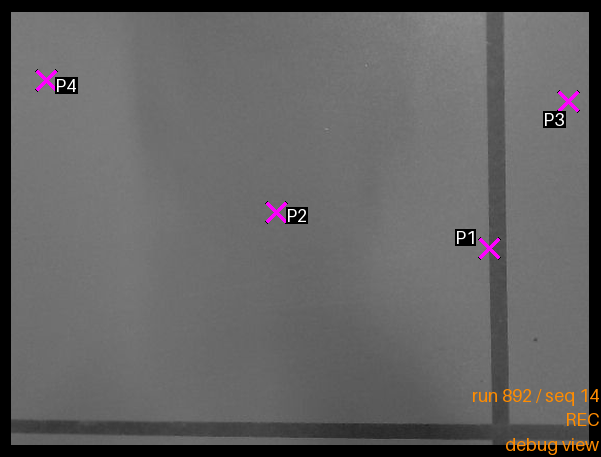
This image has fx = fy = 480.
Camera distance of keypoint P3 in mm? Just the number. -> 275
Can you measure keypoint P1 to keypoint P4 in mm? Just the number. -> 306
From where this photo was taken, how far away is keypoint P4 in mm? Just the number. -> 321
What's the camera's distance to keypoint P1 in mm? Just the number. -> 285
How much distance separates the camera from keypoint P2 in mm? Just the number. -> 303
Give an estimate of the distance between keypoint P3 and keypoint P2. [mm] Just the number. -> 187
